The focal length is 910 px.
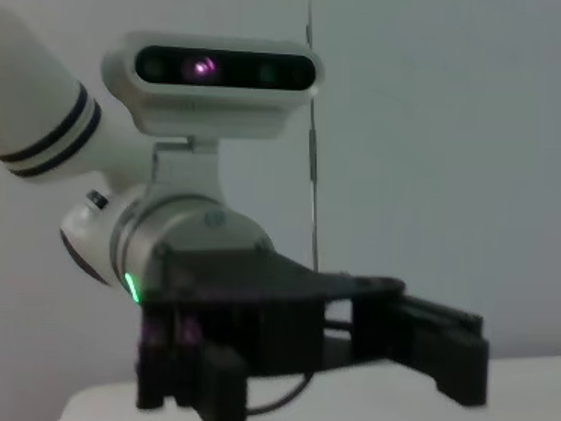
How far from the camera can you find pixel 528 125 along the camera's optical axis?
74.9 cm

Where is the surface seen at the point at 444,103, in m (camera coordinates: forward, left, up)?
(0.743, -0.135, 0.088)

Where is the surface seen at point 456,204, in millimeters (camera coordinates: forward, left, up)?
(758, -147, 5)

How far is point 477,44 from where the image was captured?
73.6 cm

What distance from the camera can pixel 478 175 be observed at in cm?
75.5

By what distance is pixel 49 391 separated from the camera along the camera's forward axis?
773 mm

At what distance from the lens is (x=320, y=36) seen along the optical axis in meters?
0.728

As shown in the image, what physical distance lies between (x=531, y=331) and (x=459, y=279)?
80mm

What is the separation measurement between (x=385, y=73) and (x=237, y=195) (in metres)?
0.157

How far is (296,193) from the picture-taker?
2.466 ft

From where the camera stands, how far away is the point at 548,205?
2.499 feet

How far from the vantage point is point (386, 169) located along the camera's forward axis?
2.463 feet

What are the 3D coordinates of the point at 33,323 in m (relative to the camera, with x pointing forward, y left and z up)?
(0.763, 0.196, -0.089)

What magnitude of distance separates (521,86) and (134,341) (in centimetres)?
38.0

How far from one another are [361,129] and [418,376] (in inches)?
8.07

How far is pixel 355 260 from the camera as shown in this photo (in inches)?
30.05

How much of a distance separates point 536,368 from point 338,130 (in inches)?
10.03

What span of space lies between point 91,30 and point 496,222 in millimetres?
364
